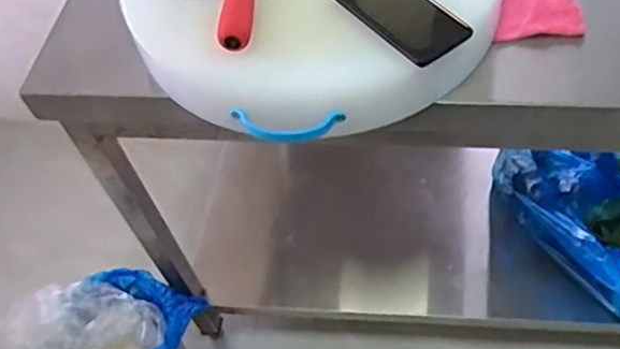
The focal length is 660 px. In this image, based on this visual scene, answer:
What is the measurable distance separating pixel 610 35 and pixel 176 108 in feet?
1.741

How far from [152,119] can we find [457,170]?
71.9cm

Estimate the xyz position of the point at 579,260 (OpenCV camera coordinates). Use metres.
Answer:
(0.468, 0.148, 1.096)

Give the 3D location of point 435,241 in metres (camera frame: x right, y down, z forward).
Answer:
(0.276, 0.144, 1.407)

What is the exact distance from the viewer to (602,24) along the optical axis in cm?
78.4

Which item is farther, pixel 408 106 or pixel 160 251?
pixel 160 251

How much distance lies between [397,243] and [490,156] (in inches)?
11.52

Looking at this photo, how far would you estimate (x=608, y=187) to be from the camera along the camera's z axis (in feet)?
3.974

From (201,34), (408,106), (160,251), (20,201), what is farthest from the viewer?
(20,201)

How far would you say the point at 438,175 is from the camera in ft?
4.601

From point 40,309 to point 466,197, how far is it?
832mm

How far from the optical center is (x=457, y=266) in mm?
1392

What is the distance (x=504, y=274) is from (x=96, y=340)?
2.592ft

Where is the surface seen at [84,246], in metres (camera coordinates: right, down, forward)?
(-0.498, 0.163, 1.547)

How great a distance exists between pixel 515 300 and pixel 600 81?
0.689 m

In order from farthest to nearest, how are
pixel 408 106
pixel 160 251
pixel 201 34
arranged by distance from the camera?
1. pixel 160 251
2. pixel 201 34
3. pixel 408 106

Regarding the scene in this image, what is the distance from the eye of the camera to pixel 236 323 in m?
1.449

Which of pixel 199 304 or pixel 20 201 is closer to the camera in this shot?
pixel 199 304

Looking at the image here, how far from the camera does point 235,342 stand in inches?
56.22

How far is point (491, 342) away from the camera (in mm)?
1308

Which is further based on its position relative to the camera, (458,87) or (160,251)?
(160,251)

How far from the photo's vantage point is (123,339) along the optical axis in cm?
118.9

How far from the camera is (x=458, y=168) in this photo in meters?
1.372
